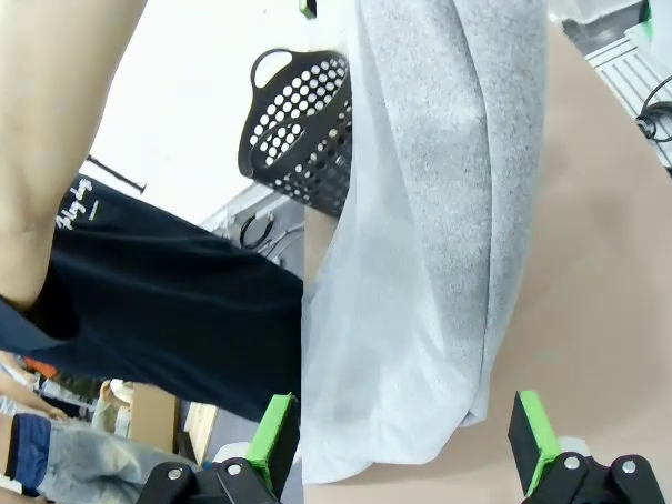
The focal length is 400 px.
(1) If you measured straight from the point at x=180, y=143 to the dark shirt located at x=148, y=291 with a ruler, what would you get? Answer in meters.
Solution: 1.790 meters.
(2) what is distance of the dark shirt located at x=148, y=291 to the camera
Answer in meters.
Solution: 0.490 meters.
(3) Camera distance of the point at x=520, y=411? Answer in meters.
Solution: 0.109 meters.
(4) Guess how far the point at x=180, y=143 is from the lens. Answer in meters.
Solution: 2.044 meters.
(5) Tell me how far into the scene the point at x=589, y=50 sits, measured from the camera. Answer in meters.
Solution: 1.341 meters.
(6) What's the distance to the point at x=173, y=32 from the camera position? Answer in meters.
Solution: 1.511 meters.
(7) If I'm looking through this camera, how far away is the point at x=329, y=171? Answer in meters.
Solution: 0.566 meters.
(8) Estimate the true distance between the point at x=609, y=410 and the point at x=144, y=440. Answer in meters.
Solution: 2.538 meters.
